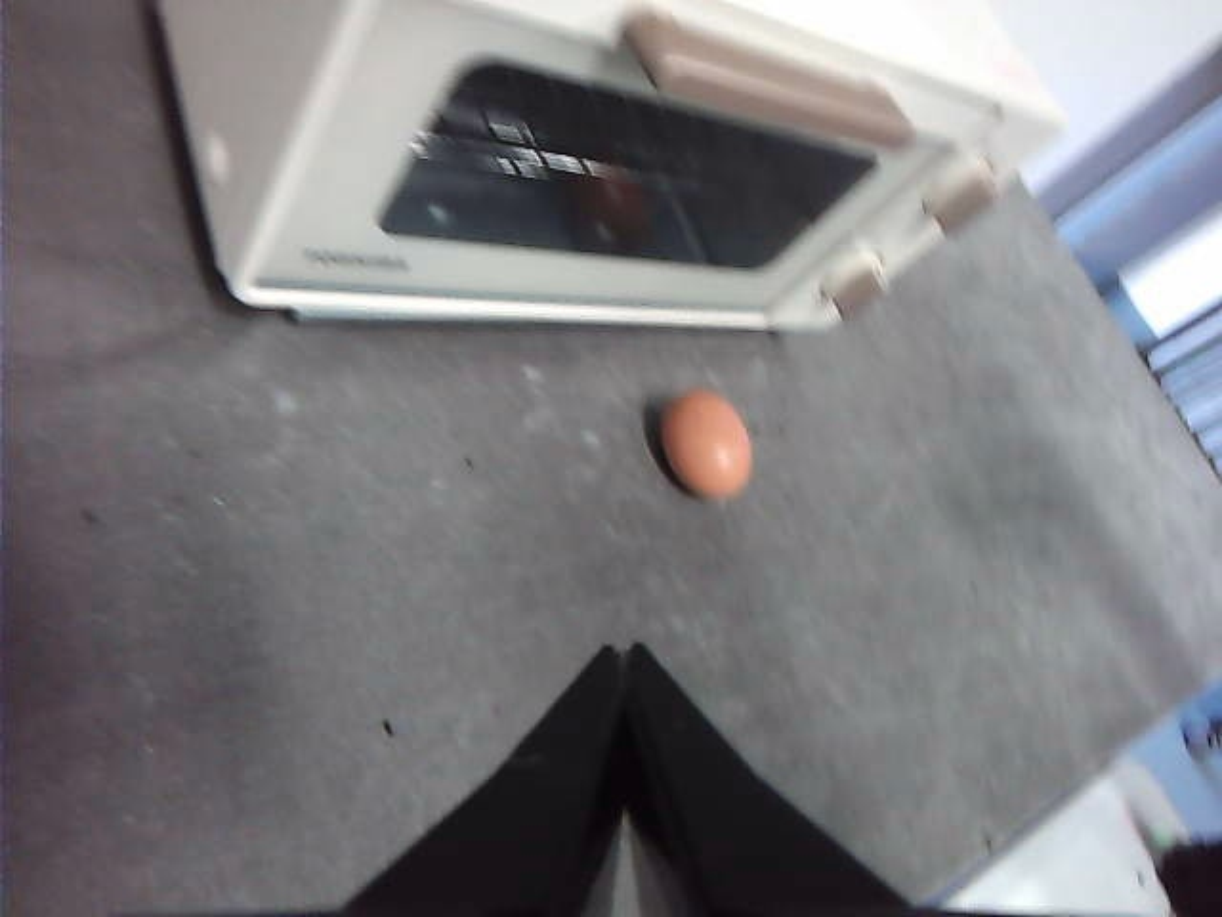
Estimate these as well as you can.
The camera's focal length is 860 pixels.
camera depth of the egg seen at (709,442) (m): 0.44
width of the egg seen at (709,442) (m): 0.04
